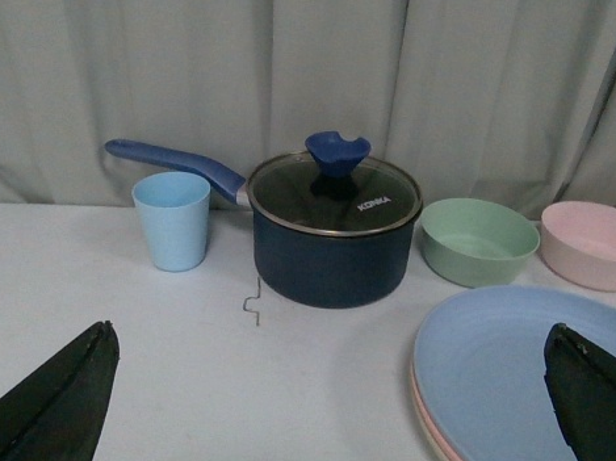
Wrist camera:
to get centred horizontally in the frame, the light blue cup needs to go right.
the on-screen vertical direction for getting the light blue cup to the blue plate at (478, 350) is down
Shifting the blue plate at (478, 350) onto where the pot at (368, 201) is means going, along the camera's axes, 8.6 cm left, 12.6 cm up and 4.3 cm forward.
